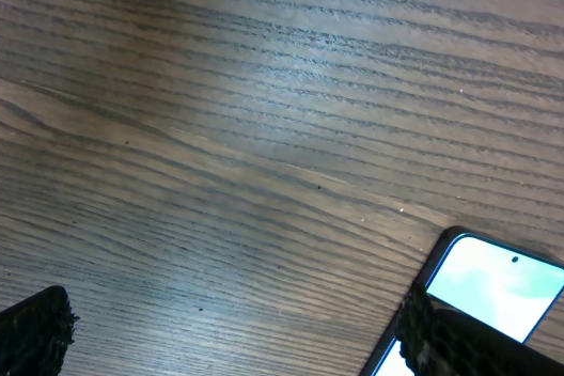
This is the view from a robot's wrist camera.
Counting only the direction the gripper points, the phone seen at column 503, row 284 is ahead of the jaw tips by 6.6 centimeters.
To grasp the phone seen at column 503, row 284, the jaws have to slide right.
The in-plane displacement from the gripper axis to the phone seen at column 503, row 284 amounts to 13.6 centimeters to the right and 5.2 centimeters down.
